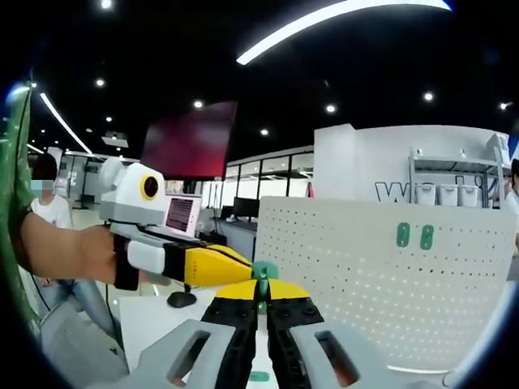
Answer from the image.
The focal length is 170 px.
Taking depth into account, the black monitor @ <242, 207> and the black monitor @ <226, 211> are 31.3 centimeters apart.
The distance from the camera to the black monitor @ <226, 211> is 301.6 centimeters.
